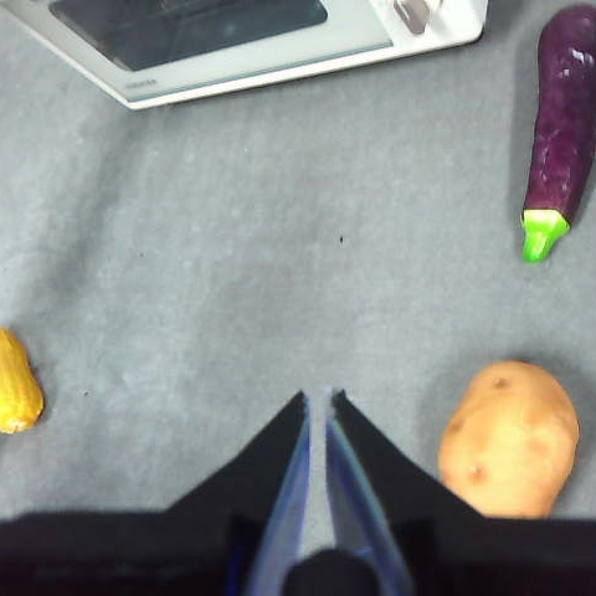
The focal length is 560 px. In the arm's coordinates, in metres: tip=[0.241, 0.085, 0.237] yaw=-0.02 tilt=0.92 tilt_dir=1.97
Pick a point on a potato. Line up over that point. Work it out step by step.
Potato: at (509, 437)
Spot straight below the gripper: (487, 486)
Error right in the picture ≈ 0.014 m
Error up in the picture ≈ 0.021 m
Picture right, in the arm's axes = (cos(yaw), sin(yaw)) = (cos(-0.02), sin(-0.02)) = (1.000, -0.020)
Picture up, in the arm's axes = (-sin(yaw), cos(yaw)) = (0.020, 1.000)
Move = error right * picture right + error up * picture up = 0.014 * (1.000, -0.020) + 0.021 * (0.020, 1.000) = (0.014, 0.021) m
Target = tip + move = (0.241, 0.085) + (0.014, 0.021) = (0.255, 0.106) m
Distance to move = sqrt(0.014^2 + 0.021^2) = 0.025 m
Lined up before the move (within 0.02 m)? 0.025 >= 0.02, so no
